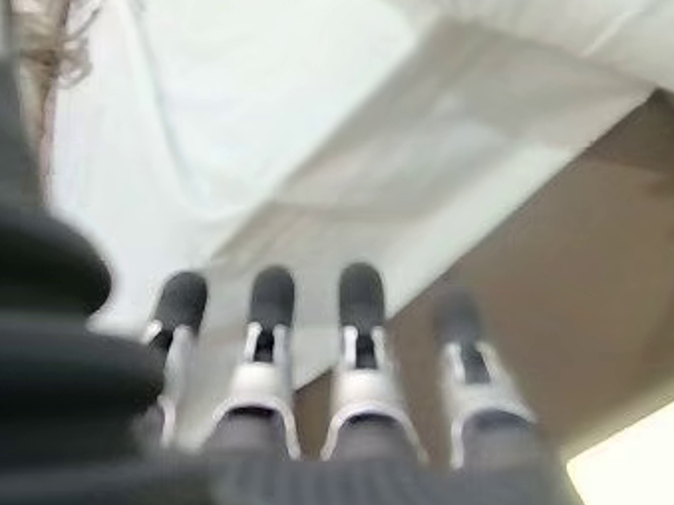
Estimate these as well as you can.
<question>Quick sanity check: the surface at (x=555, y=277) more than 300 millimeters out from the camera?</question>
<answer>yes</answer>
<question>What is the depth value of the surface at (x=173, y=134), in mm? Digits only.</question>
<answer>581</answer>
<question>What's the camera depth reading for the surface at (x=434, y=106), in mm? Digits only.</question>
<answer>452</answer>
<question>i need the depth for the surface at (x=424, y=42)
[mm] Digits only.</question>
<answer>421</answer>
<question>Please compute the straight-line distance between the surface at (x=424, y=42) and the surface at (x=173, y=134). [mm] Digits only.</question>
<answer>277</answer>
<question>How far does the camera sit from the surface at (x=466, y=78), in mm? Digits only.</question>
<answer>443</answer>
